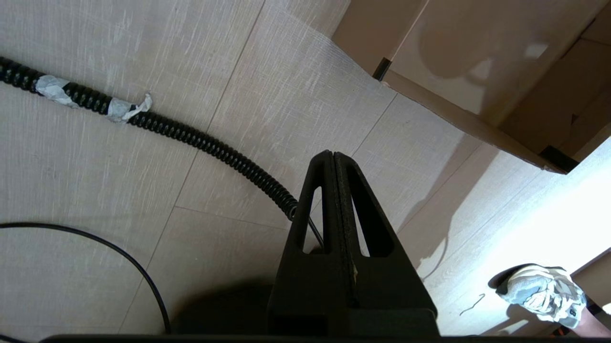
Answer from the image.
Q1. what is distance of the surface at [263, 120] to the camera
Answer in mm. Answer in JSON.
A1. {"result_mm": 380}

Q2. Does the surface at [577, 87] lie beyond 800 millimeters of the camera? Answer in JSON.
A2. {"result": false}

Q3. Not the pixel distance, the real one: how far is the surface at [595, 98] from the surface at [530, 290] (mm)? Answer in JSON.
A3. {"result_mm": 608}

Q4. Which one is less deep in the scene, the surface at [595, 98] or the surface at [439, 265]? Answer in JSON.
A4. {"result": "surface at [595, 98]"}

